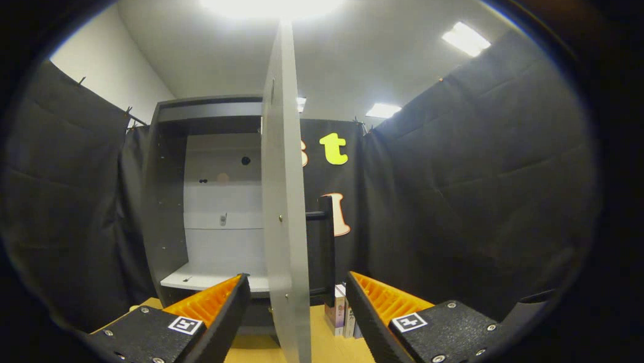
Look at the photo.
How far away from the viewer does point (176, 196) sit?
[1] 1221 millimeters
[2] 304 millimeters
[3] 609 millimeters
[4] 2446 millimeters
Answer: 3
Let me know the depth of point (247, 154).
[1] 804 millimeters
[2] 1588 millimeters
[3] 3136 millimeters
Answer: 1
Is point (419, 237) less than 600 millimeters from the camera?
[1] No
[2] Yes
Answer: 1
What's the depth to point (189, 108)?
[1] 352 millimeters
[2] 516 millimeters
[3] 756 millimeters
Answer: 2
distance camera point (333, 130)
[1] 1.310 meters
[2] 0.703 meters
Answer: 1
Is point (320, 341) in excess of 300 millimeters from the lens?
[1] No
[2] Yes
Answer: 2
